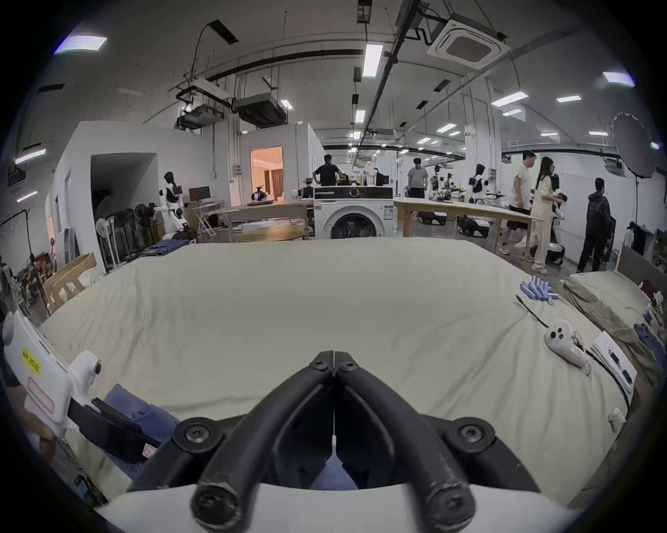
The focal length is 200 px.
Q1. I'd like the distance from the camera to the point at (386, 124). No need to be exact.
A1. Roughly 682 centimeters.

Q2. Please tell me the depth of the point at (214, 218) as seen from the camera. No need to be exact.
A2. 488 centimeters or so.

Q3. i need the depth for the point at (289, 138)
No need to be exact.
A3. Around 526 centimeters.

